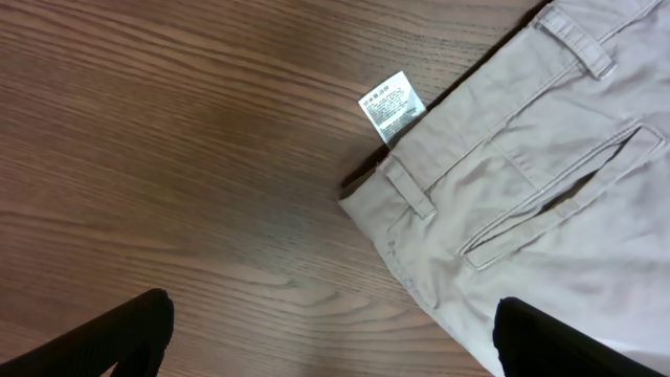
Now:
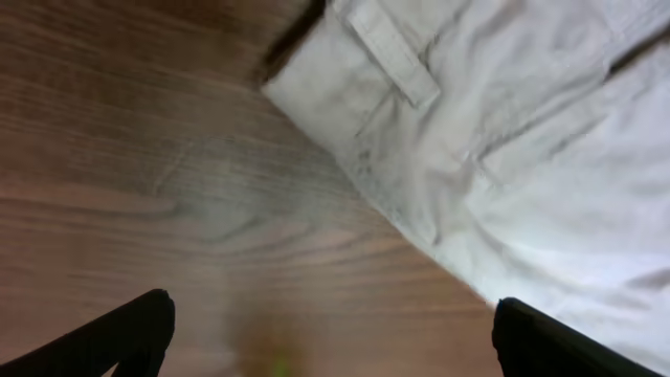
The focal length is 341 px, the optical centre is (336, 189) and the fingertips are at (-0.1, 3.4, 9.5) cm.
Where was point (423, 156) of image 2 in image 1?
[428, 248]
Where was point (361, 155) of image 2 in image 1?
[389, 243]
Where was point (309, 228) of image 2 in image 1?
[369, 303]
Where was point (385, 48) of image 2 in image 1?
[405, 187]
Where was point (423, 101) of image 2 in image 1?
[427, 215]
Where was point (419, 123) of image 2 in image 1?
[425, 228]
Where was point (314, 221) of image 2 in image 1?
[373, 298]
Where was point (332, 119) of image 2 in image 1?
[374, 221]
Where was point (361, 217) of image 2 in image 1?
[403, 297]
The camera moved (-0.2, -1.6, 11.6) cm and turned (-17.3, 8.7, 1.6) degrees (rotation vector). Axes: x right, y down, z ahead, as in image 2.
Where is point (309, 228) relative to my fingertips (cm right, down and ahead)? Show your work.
Same point in image 1: (369, 303)
Lens distortion: small
Without the rotation = (369, 303) rotated by (17.3, -8.7, -1.6) degrees = (318, 196)
Shift in y = 196 − 228 = -32 px
Pixels from centre = 196 − 189 = 7 px
Depth = (focal length × move down − pixels from centre × move ahead) ÷ shift = (341 × (-1.6) − 7 × 11.6) ÷ (-32) = (-545.6 − 81.2) ÷ (-32) = -626.8 ÷ (-32) = 19.6 cm
Right of the camera = (x − centre x) × depth ÷ focal length = (309 − 336) × 19.6 ÷ 341 = -1.6 cm
Down from the camera = (y − centre y) × depth ÷ focal length = (228 − 189) × 19.6 ÷ 341 = 2.2 cm
Offset = (right, down, depth) − fingertips = (-1.6, 2.2, 19.6) − (-0.1, 3.4, 9.5) = (-1.5, -1.2, 10.1) cm
Would closing now pinch that exact spot? no
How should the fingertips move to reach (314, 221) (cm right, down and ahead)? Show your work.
Same point in image 1: (373, 298)
Lens distortion: small
Without the rotation = (373, 298) rotated by (17.3, -8.7, -1.6) degrees = (322, 191)
Shift in y = 191 − 221 = -30 px
Pixels from centre = 191 − 189 = 2 px
Depth = (focal length × move down − pixels from centre × move ahead) ÷ shift = (341 × (-1.6) − 2 × 11.6) ÷ (-30) = (-545.6 − 23.2) ÷ (-30) = -568.8 ÷ (-30) = 19.0 cm
Right of the camera = (x − centre x) × depth ÷ focal length = (314 − 336) × 19.0 ÷ 341 = -1.2 cm
Down from the camera = (y − centre y) × depth ÷ focal length = (221 − 189) × 19.0 ÷ 341 = 1.8 cm
Offset = (right, down, depth) − fingertips = (-1.2, 1.8, 19.0) − (-0.1, 3.4, 9.5) = (-1.1, -1.6, 9.5) cm
Would closing now pinch that exact spot? no
